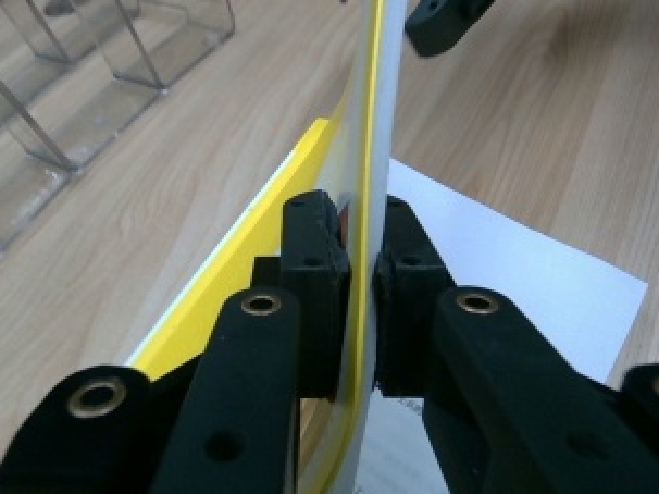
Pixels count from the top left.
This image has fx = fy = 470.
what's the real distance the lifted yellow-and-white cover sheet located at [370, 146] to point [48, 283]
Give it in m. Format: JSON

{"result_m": 0.209}

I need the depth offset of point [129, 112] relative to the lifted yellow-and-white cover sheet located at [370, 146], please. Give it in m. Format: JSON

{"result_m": 0.209}

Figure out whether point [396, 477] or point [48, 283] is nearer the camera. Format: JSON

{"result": "point [396, 477]"}

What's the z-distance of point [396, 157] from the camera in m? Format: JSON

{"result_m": 0.249}

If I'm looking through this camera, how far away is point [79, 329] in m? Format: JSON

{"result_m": 0.217}

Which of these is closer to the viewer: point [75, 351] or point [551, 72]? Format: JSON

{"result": "point [75, 351]"}

